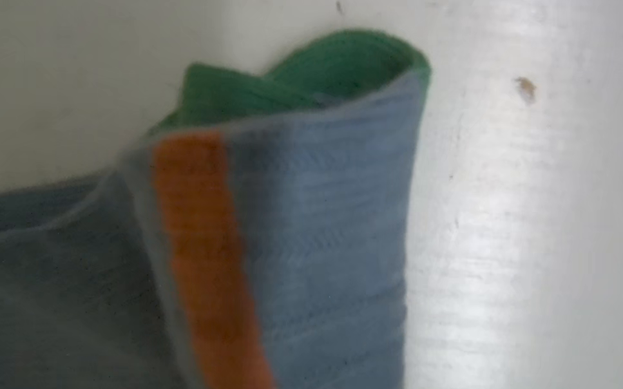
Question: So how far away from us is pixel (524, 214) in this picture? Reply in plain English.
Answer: About 9.7 cm from the camera.

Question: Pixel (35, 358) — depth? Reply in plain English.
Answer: It's about 10.5 cm away.

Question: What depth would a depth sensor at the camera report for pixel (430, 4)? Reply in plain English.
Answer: Estimated at 9.4 cm.

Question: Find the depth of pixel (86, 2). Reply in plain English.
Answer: It's roughly 9.8 cm from the lens.

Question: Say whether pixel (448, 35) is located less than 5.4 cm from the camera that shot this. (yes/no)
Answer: no

